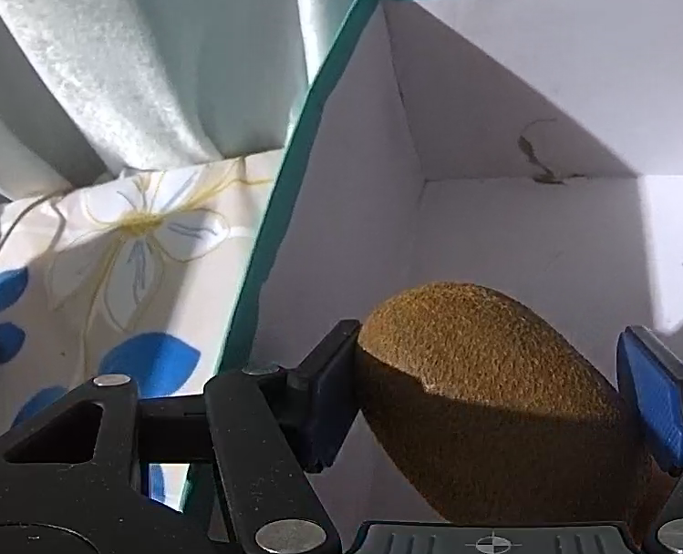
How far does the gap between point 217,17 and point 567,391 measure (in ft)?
0.743

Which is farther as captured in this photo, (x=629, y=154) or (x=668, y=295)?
(x=629, y=154)

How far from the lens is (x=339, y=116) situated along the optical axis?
20.4 cm

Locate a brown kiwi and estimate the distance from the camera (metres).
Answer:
(496, 394), 0.119 metres

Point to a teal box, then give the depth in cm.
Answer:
[296, 155], 17.9 cm

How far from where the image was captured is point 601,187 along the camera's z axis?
27.2 cm

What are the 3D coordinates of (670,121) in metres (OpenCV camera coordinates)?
(0.129, -0.060, 0.241)

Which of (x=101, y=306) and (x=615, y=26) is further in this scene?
(x=101, y=306)

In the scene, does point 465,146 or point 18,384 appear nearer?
point 465,146

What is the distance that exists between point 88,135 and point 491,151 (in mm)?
206

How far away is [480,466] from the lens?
0.118 m

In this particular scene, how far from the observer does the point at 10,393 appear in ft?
0.978

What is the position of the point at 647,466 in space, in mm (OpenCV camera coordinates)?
(56, 38, 117)

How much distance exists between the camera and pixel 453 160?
28.7cm

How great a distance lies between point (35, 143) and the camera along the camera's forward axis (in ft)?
1.169

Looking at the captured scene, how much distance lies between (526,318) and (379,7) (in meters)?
0.144

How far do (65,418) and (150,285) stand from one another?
22.6cm

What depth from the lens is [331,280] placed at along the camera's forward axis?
20.2 cm

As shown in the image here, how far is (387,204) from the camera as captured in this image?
0.253m
